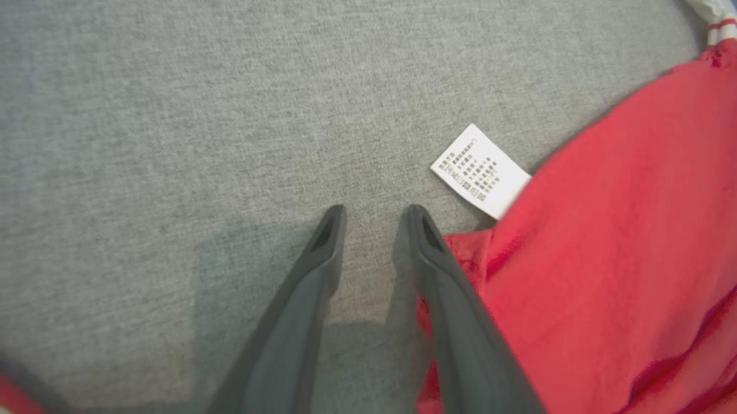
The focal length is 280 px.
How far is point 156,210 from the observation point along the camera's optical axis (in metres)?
0.080

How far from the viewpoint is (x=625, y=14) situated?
6.06 inches

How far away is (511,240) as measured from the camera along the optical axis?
0.110 meters

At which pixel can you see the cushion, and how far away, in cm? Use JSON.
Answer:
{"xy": [172, 144], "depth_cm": 8.3}

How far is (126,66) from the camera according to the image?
8.2 cm

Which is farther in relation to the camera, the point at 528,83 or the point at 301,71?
the point at 528,83

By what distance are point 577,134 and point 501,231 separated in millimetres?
64

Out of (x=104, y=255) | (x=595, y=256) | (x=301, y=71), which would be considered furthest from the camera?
(x=595, y=256)

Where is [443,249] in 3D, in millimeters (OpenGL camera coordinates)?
(22, -15, -84)

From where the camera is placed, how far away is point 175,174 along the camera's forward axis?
0.082 metres

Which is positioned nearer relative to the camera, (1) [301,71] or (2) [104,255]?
(2) [104,255]

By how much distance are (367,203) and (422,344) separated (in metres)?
0.052

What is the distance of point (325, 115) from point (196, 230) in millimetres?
54

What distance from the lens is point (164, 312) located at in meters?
0.077

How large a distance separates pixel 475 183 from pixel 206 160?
0.093 m

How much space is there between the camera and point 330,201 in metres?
0.093

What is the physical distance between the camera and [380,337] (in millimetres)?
93

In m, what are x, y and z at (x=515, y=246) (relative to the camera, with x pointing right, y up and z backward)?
(0.058, -0.019, -0.111)

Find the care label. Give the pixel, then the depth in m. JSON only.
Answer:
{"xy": [480, 172], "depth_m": 0.108}
